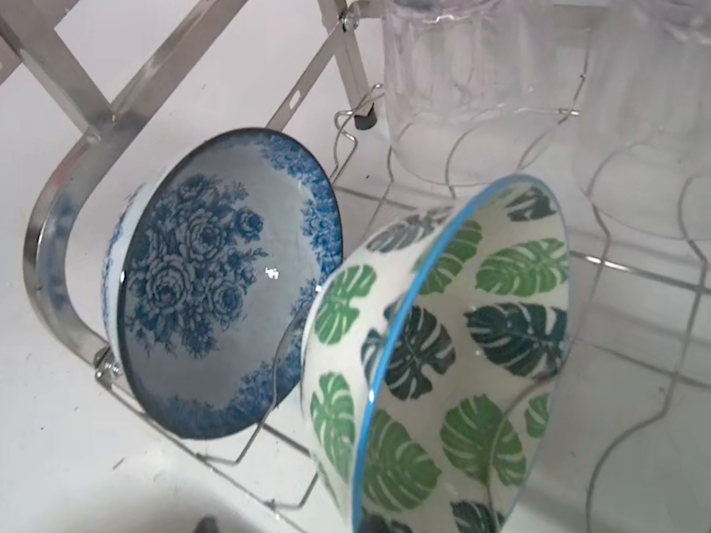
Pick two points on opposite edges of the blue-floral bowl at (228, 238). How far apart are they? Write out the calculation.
Real size: about 11.5 cm
Edge pixels: (163, 425), (269, 129)
Size in pixels = sqrt((269 - 163)^2 + (425 - 129)^2) = 314 px
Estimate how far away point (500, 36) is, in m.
0.21
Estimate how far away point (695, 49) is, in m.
0.16
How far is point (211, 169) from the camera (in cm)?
22.3
